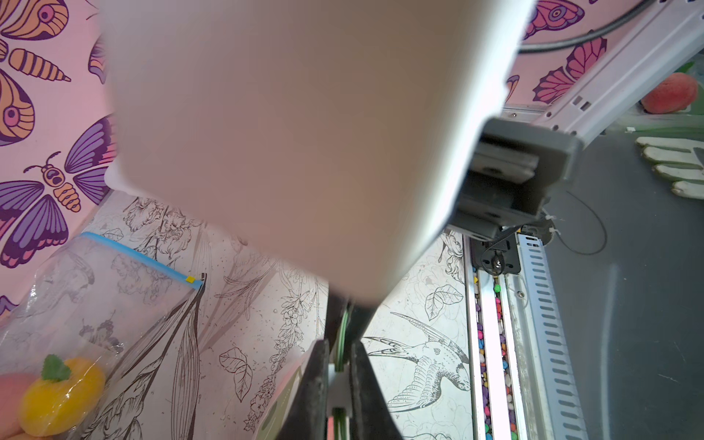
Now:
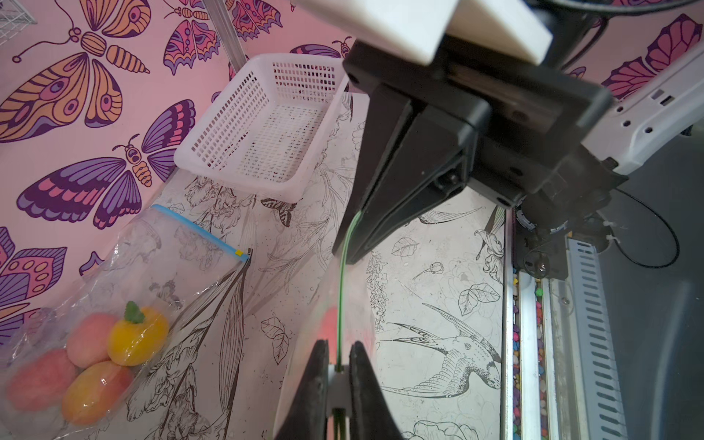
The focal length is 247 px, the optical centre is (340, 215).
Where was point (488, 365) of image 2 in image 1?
[458, 367]
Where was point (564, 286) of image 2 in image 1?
[518, 280]
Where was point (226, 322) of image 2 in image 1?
[178, 361]
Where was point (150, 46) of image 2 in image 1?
[70, 51]
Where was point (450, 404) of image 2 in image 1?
[425, 414]
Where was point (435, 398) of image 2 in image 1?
[410, 410]
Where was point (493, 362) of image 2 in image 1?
[461, 364]
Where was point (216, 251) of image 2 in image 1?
[163, 280]
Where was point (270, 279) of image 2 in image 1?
[227, 306]
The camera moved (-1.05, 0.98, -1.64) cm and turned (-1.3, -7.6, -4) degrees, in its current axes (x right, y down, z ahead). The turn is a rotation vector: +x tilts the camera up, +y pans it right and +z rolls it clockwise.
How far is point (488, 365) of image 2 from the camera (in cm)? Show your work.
In image 1: (458, 367)
Lens distortion: small, but non-square pixels can throw off triangulation
Estimated depth: about 33.7 cm
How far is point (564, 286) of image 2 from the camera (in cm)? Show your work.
In image 1: (518, 280)
Lens distortion: small
Corrected for the turn = (518, 280) rotated by (1.3, 7.6, 4) degrees = (566, 296)
Parallax in y = 296 - 286 = 10 px
Pixels from centre = 296 - 215 = 81 px
Depth = (focal length * move down - pixels from centre * move ahead) / parallax = (247 * 0.98 - 81 * (-1.64)) / 10 = (242.06 - (-132.84)) / 10 = 374.9 / 10 = 37.5 cm
